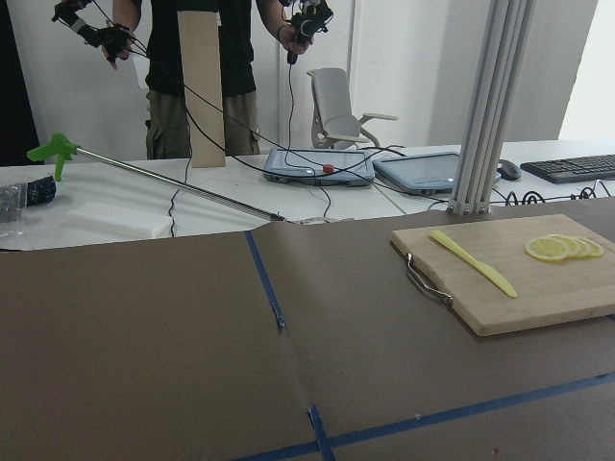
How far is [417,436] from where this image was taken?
387 mm

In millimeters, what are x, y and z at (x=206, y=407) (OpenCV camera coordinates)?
(-92, 158, 405)

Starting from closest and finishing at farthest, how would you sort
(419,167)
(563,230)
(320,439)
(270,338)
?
(320,439) → (270,338) → (563,230) → (419,167)

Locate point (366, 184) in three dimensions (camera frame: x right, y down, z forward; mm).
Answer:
(155, -127, 1180)

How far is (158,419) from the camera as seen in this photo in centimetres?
39.2

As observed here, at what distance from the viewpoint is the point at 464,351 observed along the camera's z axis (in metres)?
0.48

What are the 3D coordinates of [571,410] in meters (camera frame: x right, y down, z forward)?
(0.247, 0.167, 0.418)

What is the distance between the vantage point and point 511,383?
0.45 m

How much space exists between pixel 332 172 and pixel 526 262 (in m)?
0.62

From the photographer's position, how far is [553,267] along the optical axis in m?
0.61

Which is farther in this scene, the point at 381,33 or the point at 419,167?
the point at 381,33

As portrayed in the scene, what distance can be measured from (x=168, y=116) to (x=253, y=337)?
4.116 ft

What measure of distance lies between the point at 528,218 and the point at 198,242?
0.54 metres

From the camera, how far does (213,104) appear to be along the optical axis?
1.18 m

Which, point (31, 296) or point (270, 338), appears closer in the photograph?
point (270, 338)

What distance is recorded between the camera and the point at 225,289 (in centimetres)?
56.7

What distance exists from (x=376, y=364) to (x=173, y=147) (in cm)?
134.2

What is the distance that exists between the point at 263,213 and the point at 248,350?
0.51 m

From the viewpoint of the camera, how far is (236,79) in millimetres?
1583

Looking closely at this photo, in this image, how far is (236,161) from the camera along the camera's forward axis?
130.5 centimetres

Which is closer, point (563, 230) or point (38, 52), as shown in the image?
point (563, 230)

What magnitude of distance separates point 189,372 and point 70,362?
122 millimetres

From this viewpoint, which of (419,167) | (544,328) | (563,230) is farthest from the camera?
(419,167)
